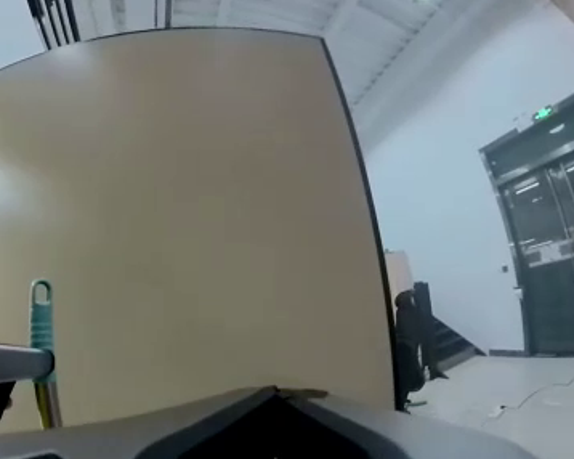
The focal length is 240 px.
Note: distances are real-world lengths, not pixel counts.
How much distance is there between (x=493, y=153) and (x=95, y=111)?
4589 millimetres

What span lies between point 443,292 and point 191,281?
190.28 inches

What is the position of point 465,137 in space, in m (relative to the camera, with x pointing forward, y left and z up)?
(3.560, -2.984, 1.645)

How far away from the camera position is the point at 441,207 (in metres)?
4.07

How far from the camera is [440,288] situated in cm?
400.7

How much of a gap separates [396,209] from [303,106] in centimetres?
520.2

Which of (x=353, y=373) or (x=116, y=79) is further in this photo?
(x=116, y=79)

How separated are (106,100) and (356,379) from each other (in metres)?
0.66

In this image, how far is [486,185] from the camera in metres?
3.26

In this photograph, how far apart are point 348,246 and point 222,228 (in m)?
0.19

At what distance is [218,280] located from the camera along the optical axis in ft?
1.06

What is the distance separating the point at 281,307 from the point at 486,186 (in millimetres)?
4379

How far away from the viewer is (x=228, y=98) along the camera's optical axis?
433 millimetres

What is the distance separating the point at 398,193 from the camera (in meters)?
5.05

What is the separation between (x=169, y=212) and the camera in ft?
1.13

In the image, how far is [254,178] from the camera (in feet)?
1.26

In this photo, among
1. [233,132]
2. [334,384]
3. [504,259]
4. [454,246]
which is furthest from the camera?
[454,246]

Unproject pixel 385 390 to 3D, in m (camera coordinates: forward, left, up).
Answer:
(0.298, -0.151, -0.235)

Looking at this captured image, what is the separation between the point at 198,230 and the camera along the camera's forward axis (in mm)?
342

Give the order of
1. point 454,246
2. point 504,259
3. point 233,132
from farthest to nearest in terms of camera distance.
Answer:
point 454,246, point 504,259, point 233,132

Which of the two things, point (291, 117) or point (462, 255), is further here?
point (462, 255)

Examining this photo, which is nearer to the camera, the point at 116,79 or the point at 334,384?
the point at 334,384

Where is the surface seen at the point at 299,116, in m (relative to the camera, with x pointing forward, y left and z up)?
(0.442, -0.023, 0.211)
